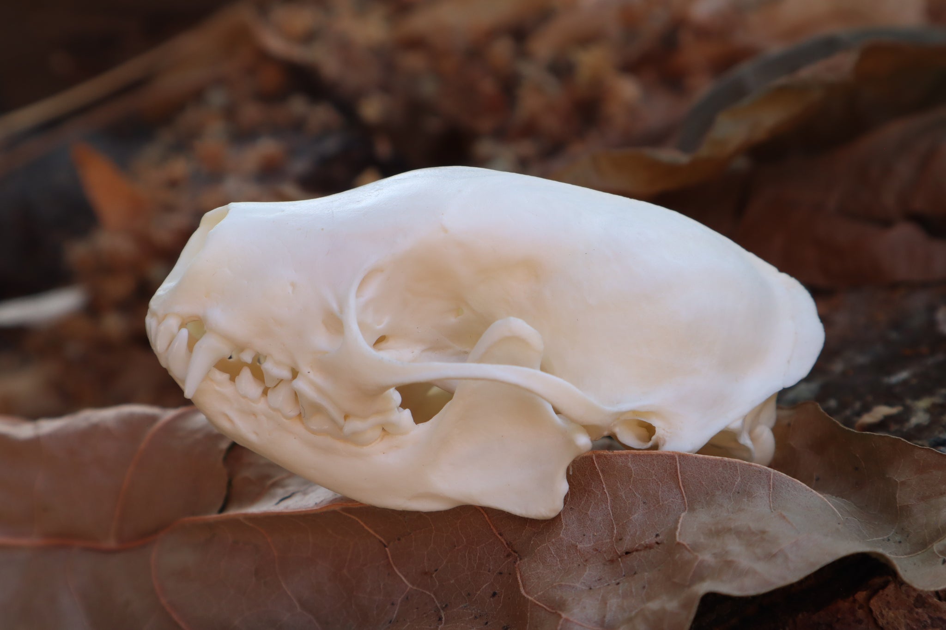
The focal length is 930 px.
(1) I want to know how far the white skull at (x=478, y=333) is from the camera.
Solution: Its depth is about 10.5 cm.
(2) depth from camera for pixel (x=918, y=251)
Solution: 15.3 cm.
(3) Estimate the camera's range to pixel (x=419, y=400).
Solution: 11.2 cm from the camera.
